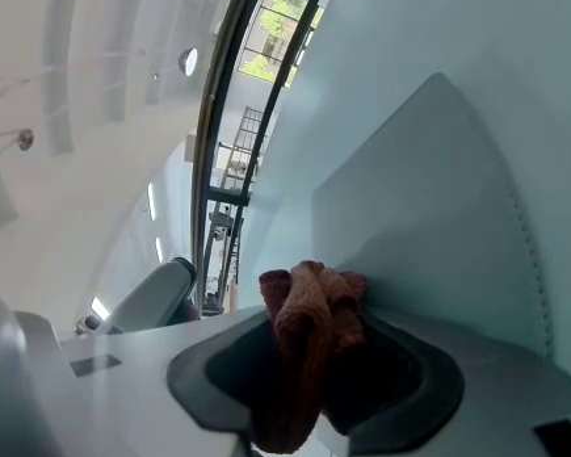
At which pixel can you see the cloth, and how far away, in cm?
310,315, 7.6 cm

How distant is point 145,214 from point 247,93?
437.9 cm

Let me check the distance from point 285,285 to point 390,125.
11.1 cm

